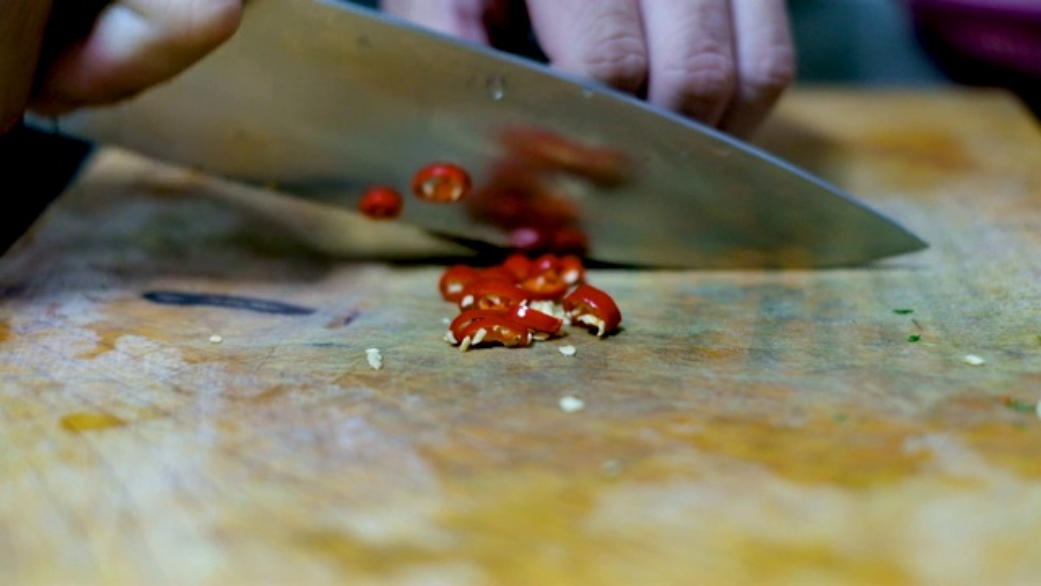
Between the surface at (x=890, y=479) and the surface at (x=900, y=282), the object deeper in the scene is the surface at (x=900, y=282).
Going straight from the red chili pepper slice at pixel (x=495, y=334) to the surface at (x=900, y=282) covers 10 cm.
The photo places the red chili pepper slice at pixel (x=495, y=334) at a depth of 35 cm.
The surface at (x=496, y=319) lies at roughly 35 cm from the camera.
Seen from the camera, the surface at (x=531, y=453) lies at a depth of 30 cm.
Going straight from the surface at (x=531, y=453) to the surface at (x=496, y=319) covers 5 cm.
